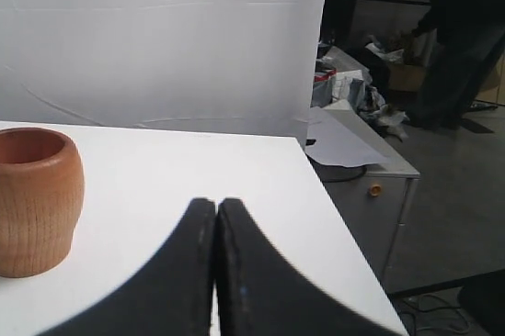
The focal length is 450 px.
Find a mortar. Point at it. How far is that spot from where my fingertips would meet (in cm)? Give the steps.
Where the fingertips would meet: at (215, 255), depth ≈ 12.0 cm
Mortar: at (20, 199), depth ≈ 36.6 cm
Ahead = object depth − fingertip depth = 36.6 − 12.0 = 24.6 cm
Right of the fingertips ≈ -15.3 cm
Down from the fingertips ≈ 2.4 cm
Total distance = √(ahead² + right² + down²) = √(24.6² + (-15.3)² + 2.4²) = 29.1 cm
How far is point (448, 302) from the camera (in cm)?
139.1
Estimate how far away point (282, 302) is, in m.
0.068
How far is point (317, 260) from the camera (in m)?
0.461
